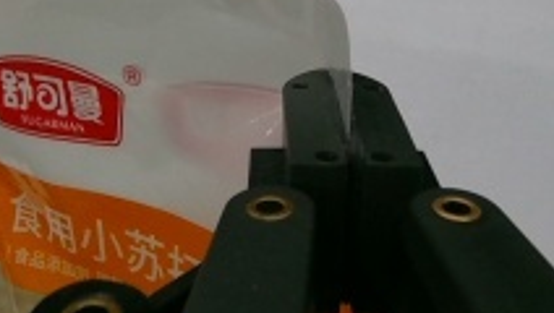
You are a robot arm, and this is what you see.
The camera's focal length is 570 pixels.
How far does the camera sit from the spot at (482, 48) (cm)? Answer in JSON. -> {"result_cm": 35.2}
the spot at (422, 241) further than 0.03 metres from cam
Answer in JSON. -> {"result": true}
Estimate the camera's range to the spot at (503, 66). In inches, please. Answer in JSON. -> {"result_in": 13.2}
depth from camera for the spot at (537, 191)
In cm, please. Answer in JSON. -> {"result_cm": 27.3}
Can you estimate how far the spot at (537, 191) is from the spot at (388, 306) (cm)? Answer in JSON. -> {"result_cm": 21.8}
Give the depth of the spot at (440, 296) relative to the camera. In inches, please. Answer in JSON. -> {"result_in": 2.5}
